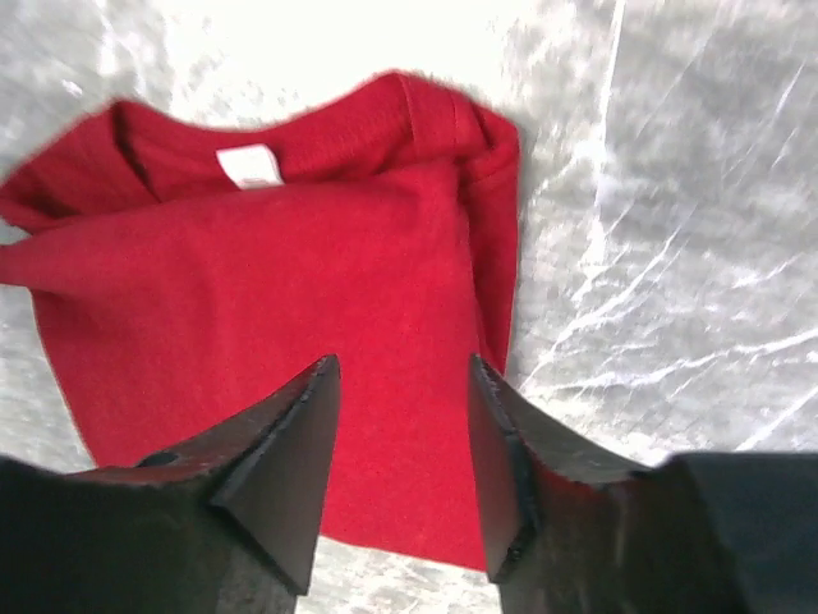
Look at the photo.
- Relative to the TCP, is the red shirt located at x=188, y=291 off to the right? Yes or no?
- No.
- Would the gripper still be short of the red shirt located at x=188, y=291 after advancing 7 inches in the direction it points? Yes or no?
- No.
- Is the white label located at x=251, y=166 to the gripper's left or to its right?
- Left.
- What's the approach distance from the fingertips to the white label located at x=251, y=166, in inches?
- 4.6 inches.
